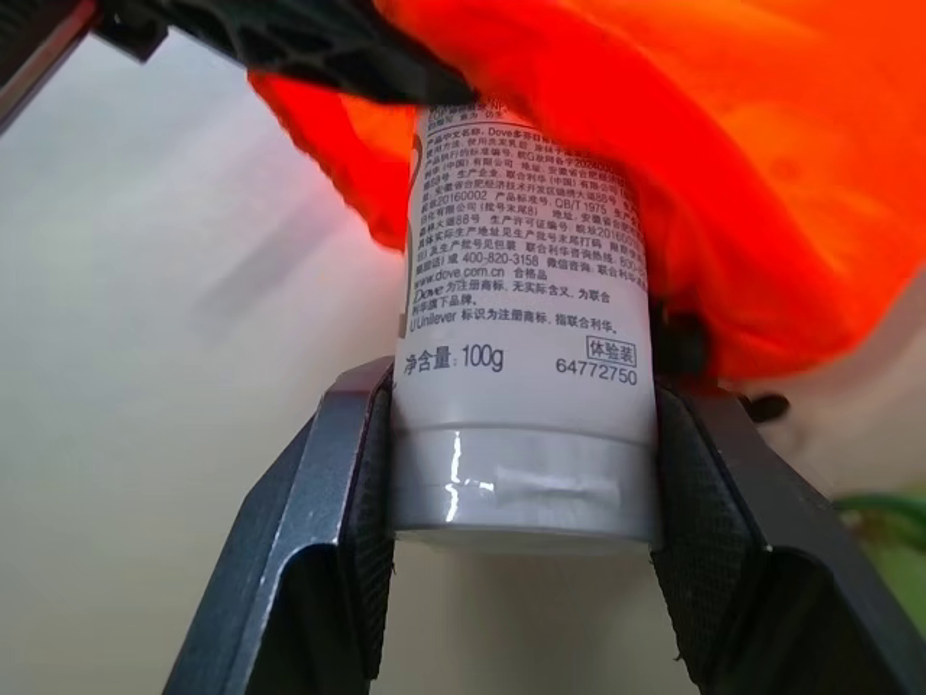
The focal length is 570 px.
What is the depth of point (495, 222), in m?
0.085
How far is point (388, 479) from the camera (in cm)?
7.4
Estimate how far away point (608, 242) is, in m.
0.086
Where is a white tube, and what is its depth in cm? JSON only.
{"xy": [521, 348], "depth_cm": 7.5}
